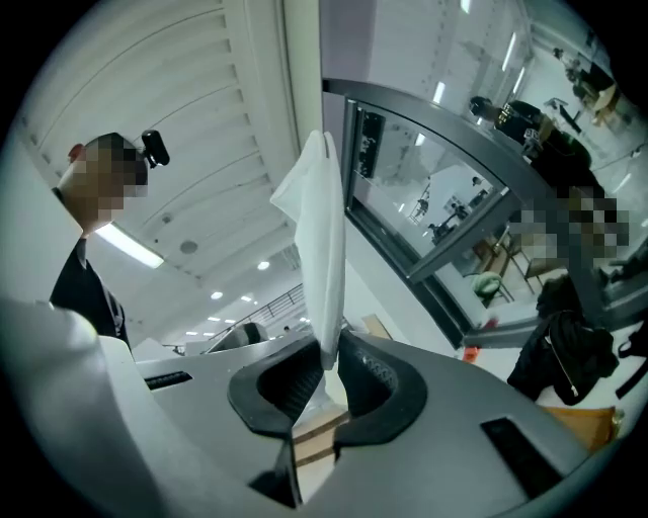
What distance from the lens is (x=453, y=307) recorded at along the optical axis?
0.952m

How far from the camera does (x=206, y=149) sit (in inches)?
40.78

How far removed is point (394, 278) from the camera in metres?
1.082

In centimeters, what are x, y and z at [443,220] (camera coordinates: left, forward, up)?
(-54.6, 62.4, 18.2)

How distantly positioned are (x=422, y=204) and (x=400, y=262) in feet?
1.621

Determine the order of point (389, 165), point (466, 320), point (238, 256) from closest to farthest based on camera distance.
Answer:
1. point (389, 165)
2. point (466, 320)
3. point (238, 256)

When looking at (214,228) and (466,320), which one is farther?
(214,228)

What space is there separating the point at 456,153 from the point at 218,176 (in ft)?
6.507

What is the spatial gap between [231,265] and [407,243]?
2.635m

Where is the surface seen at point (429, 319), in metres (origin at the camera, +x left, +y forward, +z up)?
(-0.718, 0.946, -0.442)

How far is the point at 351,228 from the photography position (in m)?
1.273

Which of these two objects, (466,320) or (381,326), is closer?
(466,320)

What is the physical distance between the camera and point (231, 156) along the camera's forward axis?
4.122 feet

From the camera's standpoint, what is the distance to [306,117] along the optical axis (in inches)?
35.82

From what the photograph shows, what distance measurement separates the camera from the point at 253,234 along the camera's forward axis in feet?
7.776

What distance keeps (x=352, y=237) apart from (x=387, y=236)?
0.275 m

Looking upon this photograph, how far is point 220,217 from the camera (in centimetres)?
173.0
